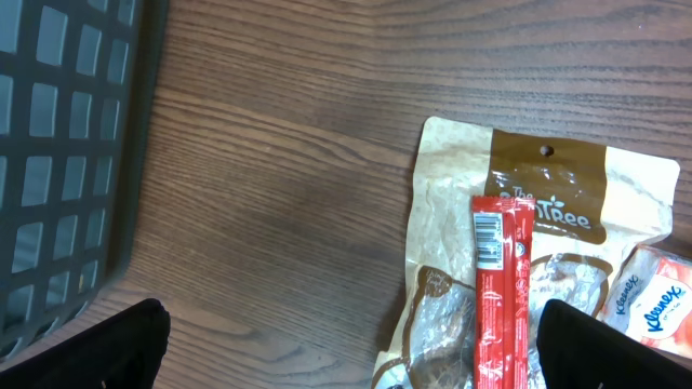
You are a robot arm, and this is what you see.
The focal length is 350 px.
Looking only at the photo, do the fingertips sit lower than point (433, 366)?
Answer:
no
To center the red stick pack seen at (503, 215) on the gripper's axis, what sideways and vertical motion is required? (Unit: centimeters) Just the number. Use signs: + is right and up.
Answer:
9.1, -2.8
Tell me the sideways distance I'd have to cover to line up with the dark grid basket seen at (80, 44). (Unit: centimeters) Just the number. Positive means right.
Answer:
-14.2
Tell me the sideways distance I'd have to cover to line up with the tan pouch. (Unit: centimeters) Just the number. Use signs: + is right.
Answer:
15.4
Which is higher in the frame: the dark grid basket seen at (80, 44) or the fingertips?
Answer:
the dark grid basket seen at (80, 44)
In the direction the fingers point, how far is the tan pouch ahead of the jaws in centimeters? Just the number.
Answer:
12.0
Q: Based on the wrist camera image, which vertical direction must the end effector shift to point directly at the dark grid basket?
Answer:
up
